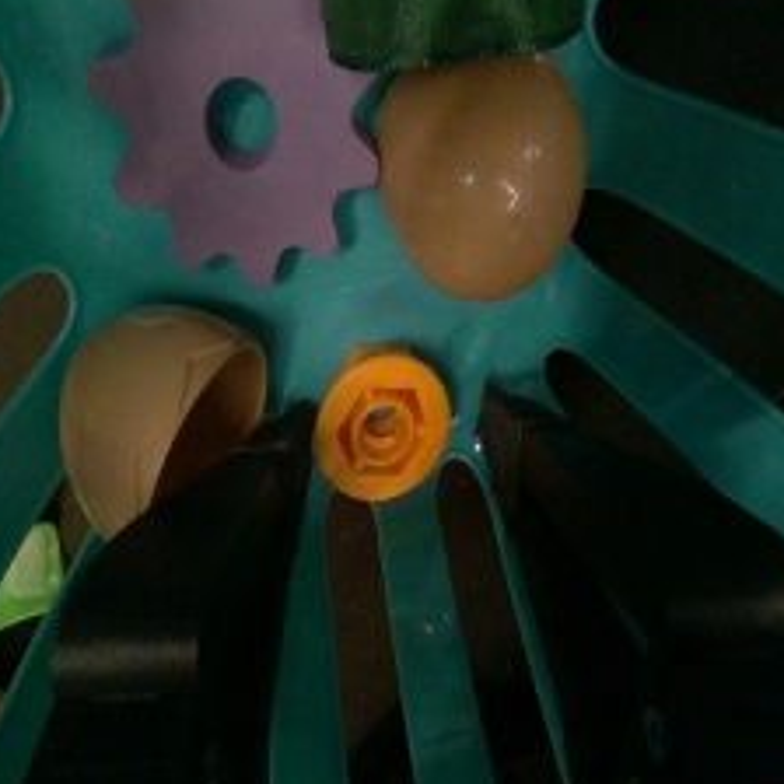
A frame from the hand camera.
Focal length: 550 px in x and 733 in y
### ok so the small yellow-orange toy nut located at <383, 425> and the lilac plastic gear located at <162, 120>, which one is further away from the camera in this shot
My answer is the small yellow-orange toy nut.

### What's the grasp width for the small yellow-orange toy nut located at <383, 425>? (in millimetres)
Maybe 30 millimeters.

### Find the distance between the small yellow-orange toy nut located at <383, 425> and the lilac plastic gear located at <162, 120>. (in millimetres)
Close to 73 millimeters.

